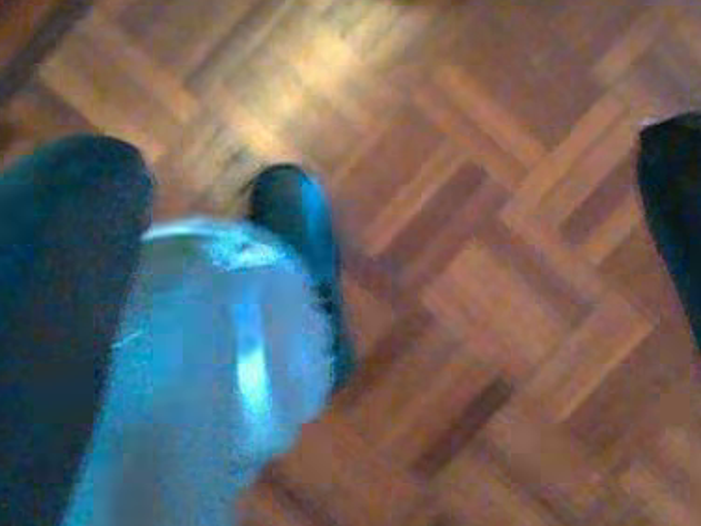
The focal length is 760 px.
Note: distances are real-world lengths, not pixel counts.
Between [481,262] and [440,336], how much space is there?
7.3 cm

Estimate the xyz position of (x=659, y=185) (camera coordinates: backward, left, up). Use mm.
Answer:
(-95, -40, 10)

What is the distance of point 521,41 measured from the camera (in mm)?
610

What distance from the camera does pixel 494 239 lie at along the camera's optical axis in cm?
63.5

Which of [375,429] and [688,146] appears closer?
[688,146]

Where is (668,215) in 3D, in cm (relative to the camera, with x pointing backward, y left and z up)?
(-9.2, -4.0, 0.6)

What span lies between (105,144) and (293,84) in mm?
549

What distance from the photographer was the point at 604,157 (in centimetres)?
62.0

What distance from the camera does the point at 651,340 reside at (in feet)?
2.090

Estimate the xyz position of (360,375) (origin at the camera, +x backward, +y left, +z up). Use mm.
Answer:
(-655, -9, -96)

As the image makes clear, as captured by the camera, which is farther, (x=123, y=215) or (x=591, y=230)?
(x=591, y=230)

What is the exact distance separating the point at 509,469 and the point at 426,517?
3.30 inches

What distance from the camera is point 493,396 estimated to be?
0.650 metres

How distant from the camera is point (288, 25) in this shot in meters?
0.617

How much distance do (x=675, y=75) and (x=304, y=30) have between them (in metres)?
0.315

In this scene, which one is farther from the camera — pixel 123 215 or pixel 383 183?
pixel 383 183

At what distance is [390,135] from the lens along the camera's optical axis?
62.8 cm

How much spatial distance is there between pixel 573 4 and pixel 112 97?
1.290 feet

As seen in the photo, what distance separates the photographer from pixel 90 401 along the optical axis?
0.085 meters

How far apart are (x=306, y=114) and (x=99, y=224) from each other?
21.96 inches

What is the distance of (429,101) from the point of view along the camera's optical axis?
24.49 inches
